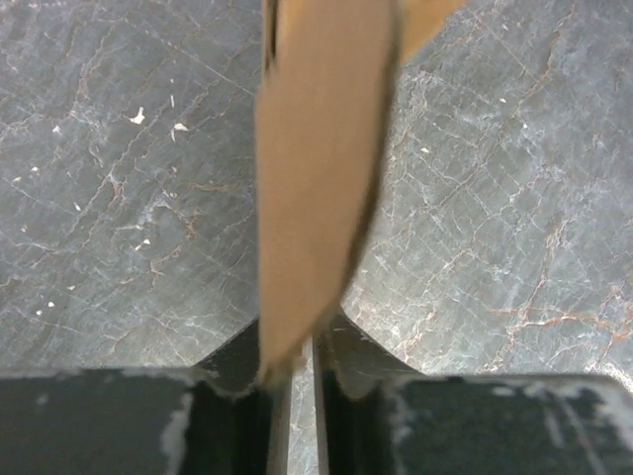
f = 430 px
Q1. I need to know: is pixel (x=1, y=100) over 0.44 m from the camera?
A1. no

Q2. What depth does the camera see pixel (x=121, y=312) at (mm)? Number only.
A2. 237

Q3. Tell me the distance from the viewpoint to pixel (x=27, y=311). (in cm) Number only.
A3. 22.7

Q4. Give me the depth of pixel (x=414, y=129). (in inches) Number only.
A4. 11.3

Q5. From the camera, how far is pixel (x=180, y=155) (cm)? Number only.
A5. 25.5

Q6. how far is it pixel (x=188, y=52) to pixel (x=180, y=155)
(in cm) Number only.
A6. 6.7

